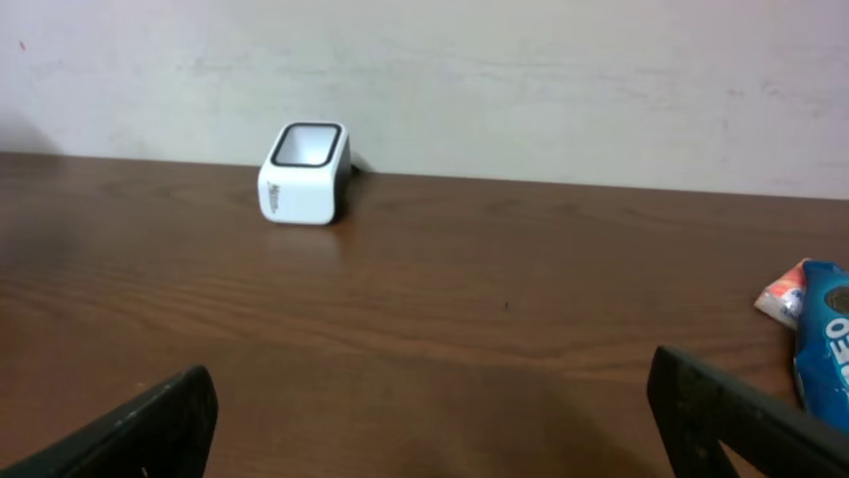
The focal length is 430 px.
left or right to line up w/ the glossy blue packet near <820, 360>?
Right.
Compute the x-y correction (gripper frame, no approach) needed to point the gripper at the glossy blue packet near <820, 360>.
Right by 27.0 cm and down by 12.5 cm.
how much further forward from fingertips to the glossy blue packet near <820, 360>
15.9 cm.
